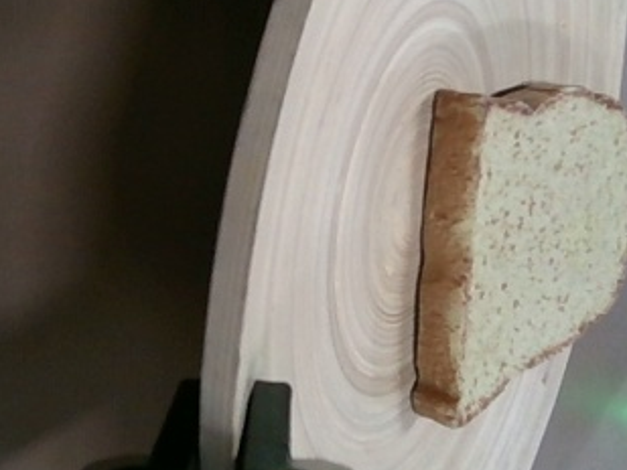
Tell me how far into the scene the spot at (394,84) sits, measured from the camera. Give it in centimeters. 22.8
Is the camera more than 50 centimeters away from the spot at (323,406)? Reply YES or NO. NO
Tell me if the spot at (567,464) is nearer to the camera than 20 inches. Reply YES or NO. NO
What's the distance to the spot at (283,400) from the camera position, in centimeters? 15.4
